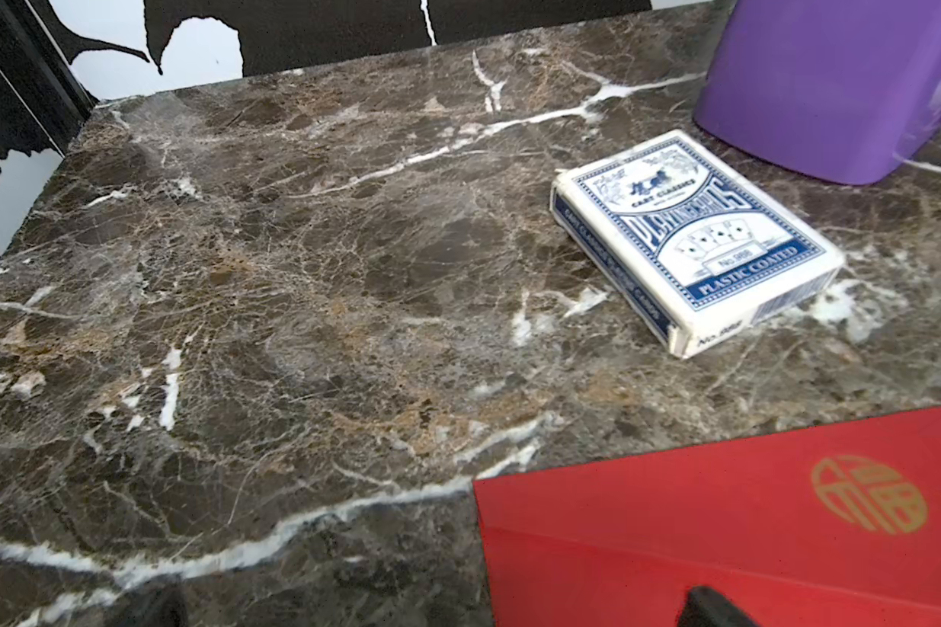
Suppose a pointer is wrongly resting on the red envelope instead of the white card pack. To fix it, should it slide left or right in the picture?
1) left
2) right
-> 1
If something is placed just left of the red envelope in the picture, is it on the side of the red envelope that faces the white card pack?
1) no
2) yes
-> 2
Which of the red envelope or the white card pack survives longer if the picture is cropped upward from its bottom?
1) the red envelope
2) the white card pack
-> 2
